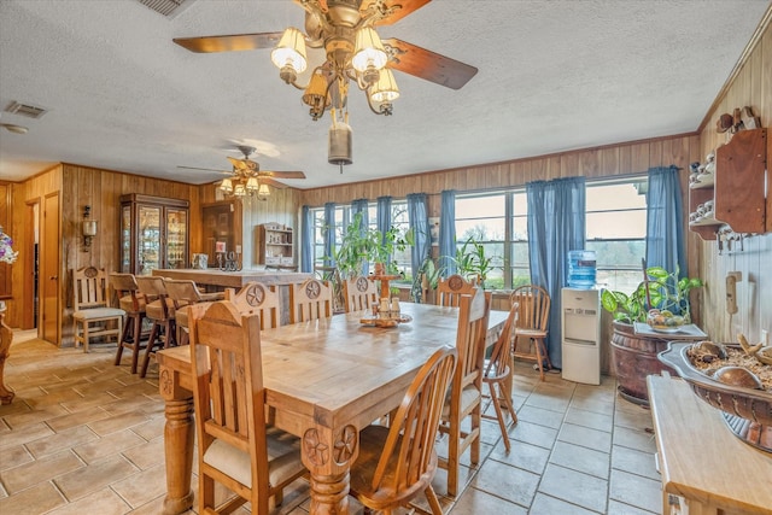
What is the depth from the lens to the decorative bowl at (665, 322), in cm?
301.0
